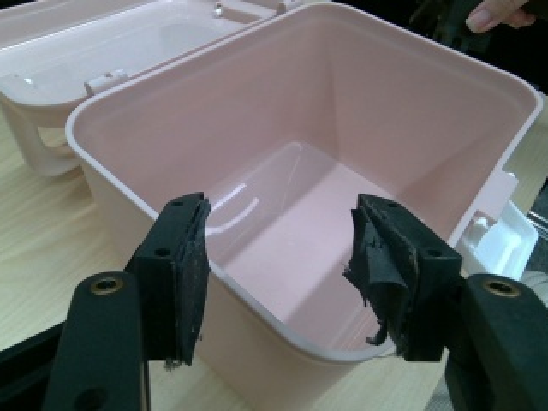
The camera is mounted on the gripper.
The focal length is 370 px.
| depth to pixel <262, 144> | 317 millimeters |
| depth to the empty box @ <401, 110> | 283 millimeters |
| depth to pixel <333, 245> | 286 millimeters |
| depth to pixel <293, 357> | 117 millimeters |
